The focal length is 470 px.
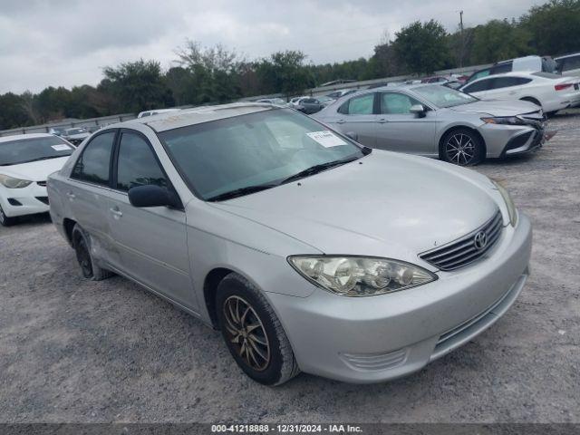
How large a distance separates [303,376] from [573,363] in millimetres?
1484

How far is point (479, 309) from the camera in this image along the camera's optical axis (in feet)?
7.93

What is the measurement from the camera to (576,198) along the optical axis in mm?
5348

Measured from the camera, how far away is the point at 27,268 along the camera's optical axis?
18.1 ft

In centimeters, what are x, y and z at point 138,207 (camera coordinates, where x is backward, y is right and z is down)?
(-299, -96, -7)

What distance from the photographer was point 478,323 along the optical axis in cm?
249

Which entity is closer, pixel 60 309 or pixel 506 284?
pixel 506 284

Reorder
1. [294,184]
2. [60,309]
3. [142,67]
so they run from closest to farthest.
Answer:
[294,184], [60,309], [142,67]

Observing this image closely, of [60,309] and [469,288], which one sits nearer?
[469,288]

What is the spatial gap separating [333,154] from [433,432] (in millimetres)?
2056

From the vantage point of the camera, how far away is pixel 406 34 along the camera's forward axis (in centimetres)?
4219

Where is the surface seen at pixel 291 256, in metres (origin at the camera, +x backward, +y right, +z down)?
(-2.31, 0.01, 0.19)

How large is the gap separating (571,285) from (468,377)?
139 centimetres

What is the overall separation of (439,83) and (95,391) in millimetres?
8125

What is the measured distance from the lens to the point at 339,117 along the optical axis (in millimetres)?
9016

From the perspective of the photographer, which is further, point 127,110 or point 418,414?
point 127,110

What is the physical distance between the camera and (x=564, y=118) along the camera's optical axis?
12.8m

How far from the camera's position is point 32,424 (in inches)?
106

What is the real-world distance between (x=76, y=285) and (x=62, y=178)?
1079mm

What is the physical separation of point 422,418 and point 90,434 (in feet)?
5.73

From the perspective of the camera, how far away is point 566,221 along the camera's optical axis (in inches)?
184

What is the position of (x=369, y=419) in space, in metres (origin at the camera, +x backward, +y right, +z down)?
(-2.39, 0.40, 1.02)

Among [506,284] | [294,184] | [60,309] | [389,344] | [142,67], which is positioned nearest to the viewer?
[389,344]
